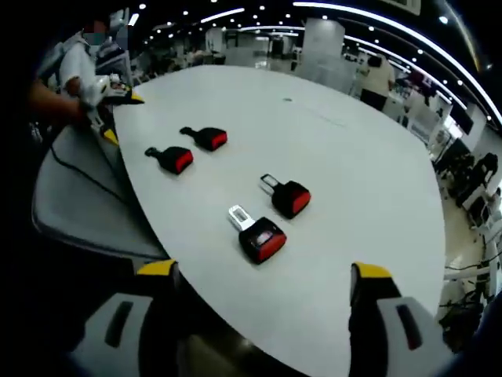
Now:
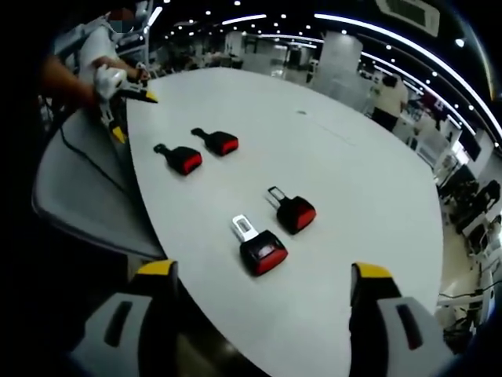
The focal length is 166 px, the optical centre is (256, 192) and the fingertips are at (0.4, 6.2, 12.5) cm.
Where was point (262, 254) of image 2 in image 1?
[261, 241]
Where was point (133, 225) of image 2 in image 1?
[132, 229]
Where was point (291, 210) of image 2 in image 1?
[285, 196]
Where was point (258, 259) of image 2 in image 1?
[257, 246]
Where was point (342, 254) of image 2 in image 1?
[340, 234]
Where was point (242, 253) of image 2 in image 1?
[241, 242]
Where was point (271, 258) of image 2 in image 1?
[271, 245]
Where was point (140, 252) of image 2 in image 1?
[141, 254]
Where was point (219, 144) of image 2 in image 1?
[208, 140]
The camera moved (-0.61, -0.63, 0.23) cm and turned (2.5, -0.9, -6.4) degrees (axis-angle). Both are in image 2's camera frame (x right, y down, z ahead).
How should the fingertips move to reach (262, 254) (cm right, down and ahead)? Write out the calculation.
Same point in image 1: (261, 241)
Lens distortion: small
With the camera's turn undone = (261, 241) rotated by (-2.5, 0.9, 6.4) degrees = (258, 249)
Disparity in y = 249 - 254 = -5 px, too small to triangulate
Depth by eye ~ 19.2 cm
Right of the camera ~ 0.8 cm
Down from the camera ~ 7.5 cm
From the fingertips = (right, down, depth) - fingertips = (0.8, 7.5, 19.2) - (0.4, 6.2, 12.5) = (0.4, 1.3, 6.7) cm
Would closing now pinch that exact spot? no
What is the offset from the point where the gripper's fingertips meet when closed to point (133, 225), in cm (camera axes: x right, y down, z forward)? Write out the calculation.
Same point in image 1: (132, 229)
Lens distortion: too large to triangulate
Depth by eye ~ 19.6 cm
Right of the camera ~ -18.4 cm
Down from the camera ~ 5.0 cm
From the fingertips = (right, down, depth) - fingertips = (-18.4, 5.0, 19.6) - (0.4, 6.2, 12.5) = (-18.8, -1.2, 7.1) cm
Would closing now pinch that exact spot? no
